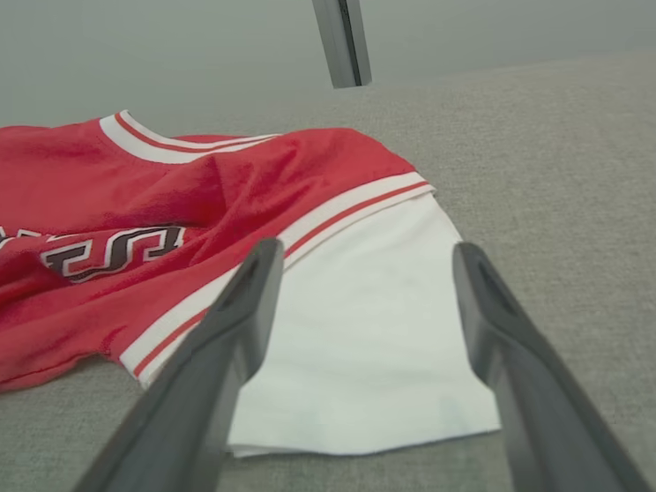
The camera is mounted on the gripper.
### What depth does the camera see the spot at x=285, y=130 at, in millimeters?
The camera is 325 millimeters from the spot at x=285, y=130.

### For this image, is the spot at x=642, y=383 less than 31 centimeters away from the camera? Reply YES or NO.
YES

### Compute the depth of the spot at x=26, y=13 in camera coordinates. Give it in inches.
I'd say 27 inches.

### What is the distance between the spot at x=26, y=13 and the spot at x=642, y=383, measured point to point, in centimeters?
~88 centimeters

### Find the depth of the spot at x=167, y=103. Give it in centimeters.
It's 74 centimeters away.

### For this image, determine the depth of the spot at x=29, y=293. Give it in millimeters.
Approximately 219 millimeters.

